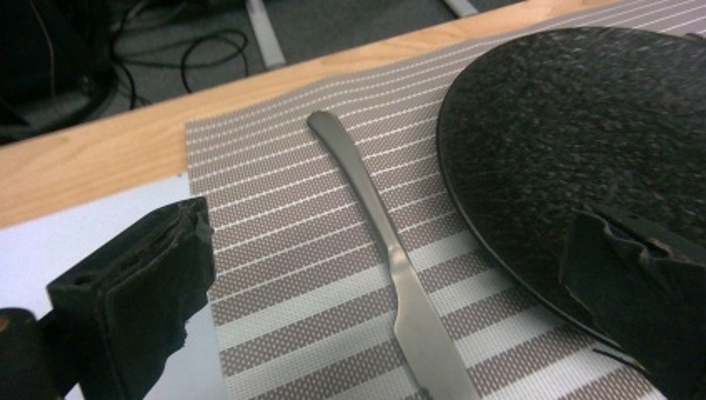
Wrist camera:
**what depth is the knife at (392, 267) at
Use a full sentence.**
The knife at (392, 267) is at a depth of 0.171m.

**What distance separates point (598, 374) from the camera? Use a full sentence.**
The depth of point (598, 374) is 0.144m.

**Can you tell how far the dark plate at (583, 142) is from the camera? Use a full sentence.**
The dark plate at (583, 142) lies at roughly 0.199m from the camera.

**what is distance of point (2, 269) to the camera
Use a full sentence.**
The depth of point (2, 269) is 0.184m.

